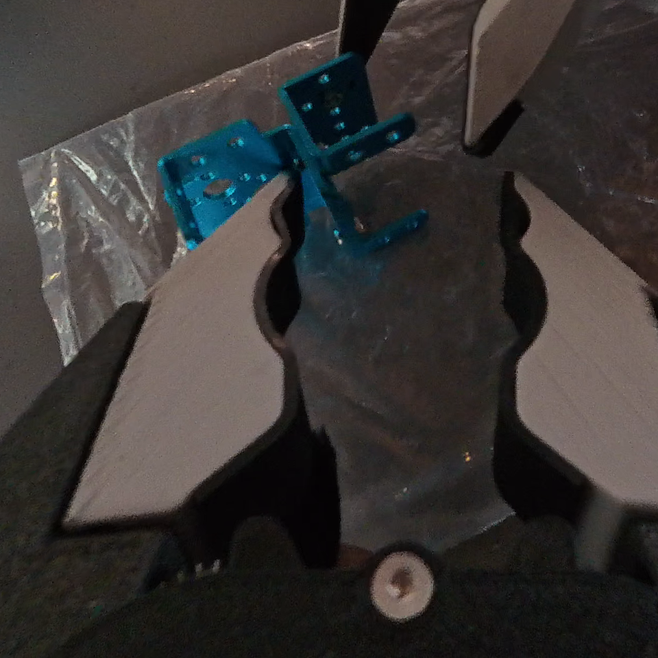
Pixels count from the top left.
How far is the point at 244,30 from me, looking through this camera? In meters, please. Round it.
It's about 0.21 m away.

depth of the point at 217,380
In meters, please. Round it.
0.08 m, roughly.

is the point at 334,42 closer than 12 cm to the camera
nope

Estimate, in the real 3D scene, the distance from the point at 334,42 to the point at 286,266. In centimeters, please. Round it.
13 cm

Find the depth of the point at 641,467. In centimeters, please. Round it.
The point at 641,467 sits about 7 cm away.

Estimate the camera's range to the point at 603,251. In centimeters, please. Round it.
10 cm.

